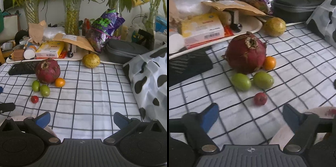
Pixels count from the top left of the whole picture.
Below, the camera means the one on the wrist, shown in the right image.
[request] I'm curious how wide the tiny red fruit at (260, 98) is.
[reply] approximately 0.9 inches
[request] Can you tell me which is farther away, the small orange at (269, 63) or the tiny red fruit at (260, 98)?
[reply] the small orange
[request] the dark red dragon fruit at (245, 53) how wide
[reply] approximately 2.9 inches
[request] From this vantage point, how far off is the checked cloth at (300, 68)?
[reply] approximately 12.0 inches
